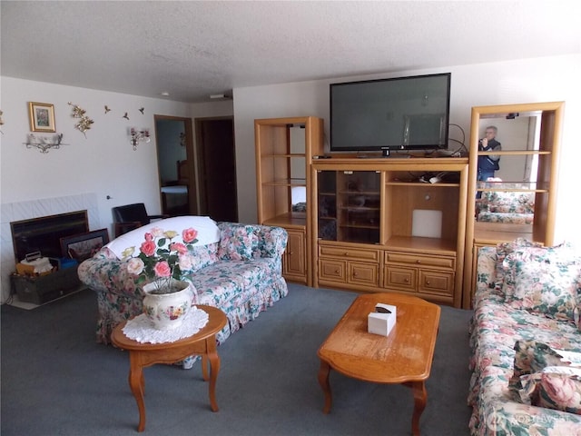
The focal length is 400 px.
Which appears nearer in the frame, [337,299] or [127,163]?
[337,299]

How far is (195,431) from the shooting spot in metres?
2.14

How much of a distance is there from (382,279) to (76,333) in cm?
278

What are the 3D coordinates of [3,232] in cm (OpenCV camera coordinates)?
(-280, 15, 387)

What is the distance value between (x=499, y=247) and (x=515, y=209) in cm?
98

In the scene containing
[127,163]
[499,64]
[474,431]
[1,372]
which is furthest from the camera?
[127,163]

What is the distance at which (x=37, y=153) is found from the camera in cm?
411

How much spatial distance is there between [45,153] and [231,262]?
2342 millimetres

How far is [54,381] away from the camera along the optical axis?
2.62 meters

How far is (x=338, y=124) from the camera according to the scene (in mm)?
4062

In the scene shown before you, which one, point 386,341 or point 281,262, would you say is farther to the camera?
point 281,262

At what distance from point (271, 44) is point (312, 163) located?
4.50 feet

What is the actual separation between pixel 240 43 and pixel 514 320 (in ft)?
8.55

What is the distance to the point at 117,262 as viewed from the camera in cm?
288

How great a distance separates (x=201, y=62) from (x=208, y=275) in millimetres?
1833

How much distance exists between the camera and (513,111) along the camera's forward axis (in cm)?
324

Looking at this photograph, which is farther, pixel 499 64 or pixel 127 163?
pixel 127 163

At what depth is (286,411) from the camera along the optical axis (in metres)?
2.29

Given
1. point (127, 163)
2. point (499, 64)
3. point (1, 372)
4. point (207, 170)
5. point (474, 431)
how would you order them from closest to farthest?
point (474, 431) < point (1, 372) < point (499, 64) < point (127, 163) < point (207, 170)

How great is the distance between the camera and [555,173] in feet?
10.7

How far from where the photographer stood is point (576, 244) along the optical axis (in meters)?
3.60

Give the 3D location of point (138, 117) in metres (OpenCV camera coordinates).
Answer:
(-2.00, -1.32, 5.24)

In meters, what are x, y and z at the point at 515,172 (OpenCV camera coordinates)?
(2.05, -0.42, 3.63)
